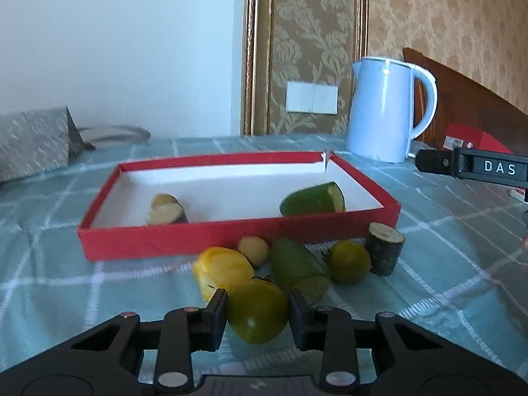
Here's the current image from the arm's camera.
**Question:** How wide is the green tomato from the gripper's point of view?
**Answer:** About 0.031 m.

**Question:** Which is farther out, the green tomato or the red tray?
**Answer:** That would be the red tray.

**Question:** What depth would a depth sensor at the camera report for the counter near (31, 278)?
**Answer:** 0.194 m or so.

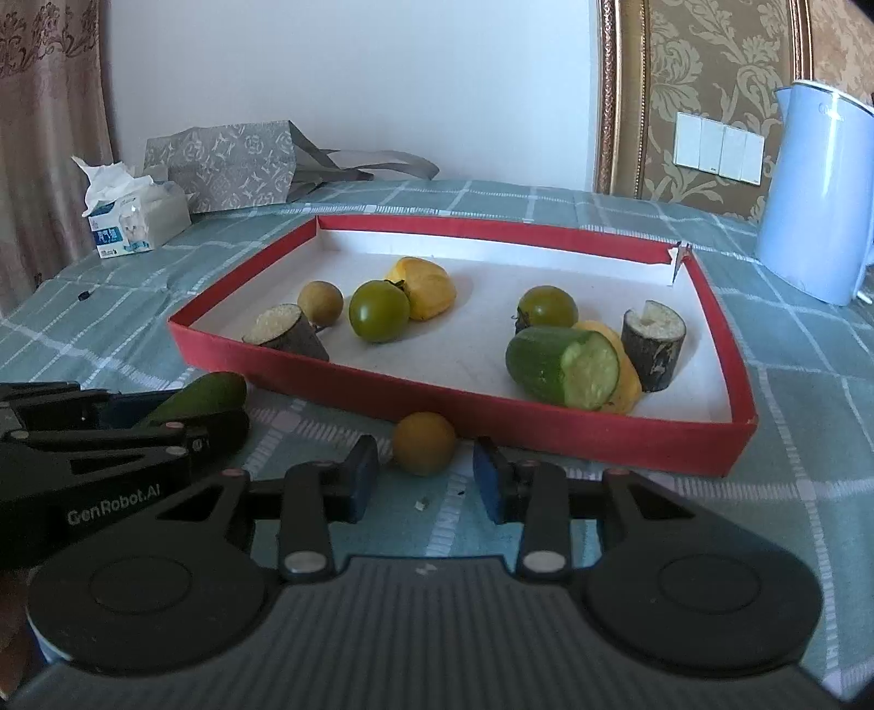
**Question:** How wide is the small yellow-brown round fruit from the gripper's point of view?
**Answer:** About 0.026 m.

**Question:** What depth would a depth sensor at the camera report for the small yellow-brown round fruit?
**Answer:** 0.149 m or so.

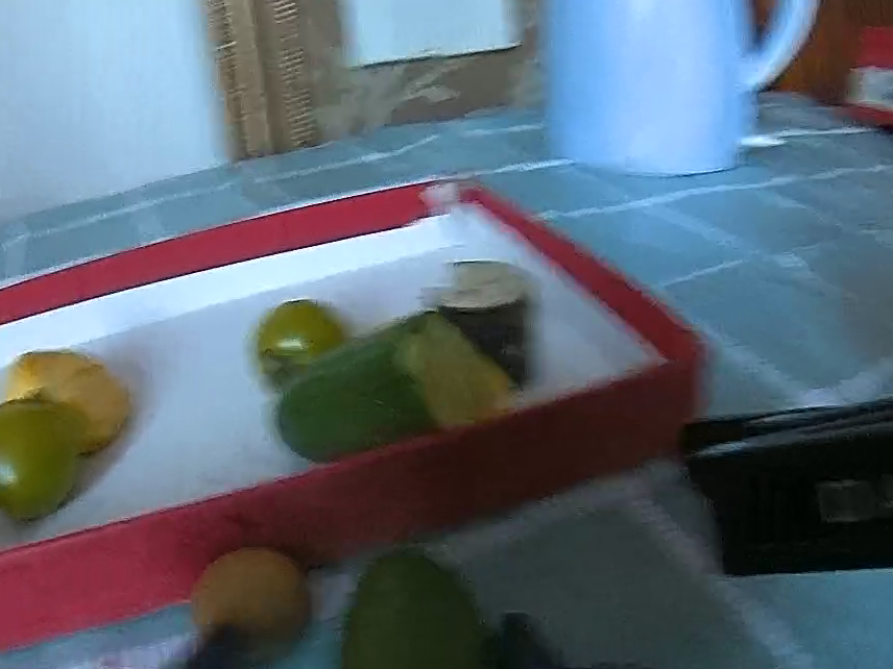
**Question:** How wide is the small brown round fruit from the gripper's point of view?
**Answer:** About 0.027 m.

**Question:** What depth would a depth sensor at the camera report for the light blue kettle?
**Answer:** 0.435 m or so.

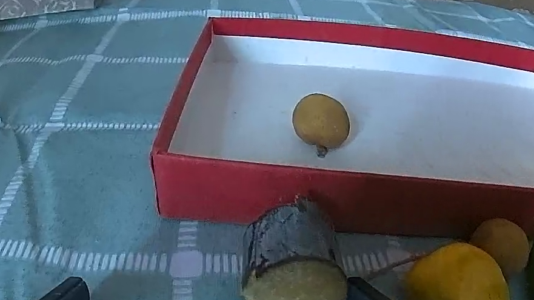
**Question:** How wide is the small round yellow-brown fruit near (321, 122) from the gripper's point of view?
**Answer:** About 0.032 m.

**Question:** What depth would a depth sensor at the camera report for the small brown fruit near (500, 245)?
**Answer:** 0.157 m or so.

